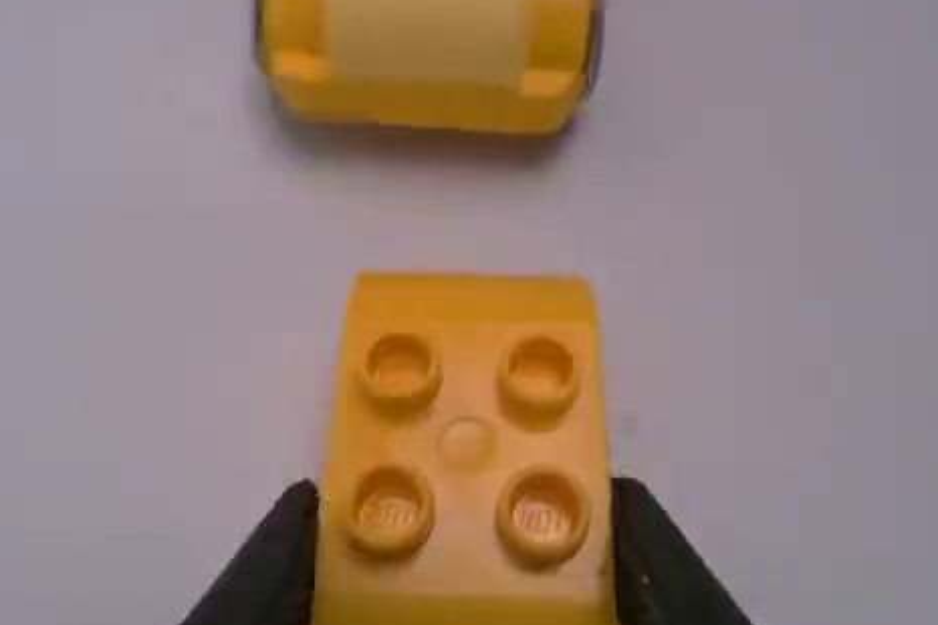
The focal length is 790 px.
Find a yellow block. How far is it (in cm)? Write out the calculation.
Pixel: (464, 587)
Edge pixels: (323, 496), (608, 496)
Span in the image = 608 - 323 = 285 px
Actual span: about 3.1 cm
Distance from the camera = focal length * actual span / span in the image = 790 * 3.1 / 285 = 8.6 cm
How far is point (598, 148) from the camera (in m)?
0.151
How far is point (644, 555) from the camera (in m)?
0.076
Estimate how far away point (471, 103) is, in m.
0.132
